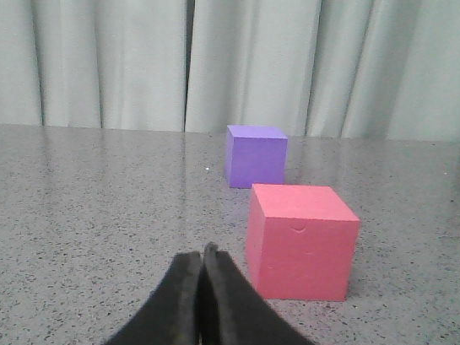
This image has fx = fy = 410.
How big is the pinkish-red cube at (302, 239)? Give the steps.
True span ≈ 8.1 cm
Edges: (300, 298), (304, 185)
Apparent span = √((304 - 300)² + (298 - 185)²) = 113 px
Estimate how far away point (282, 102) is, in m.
0.70
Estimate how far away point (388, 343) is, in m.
0.24
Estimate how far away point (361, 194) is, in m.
0.47
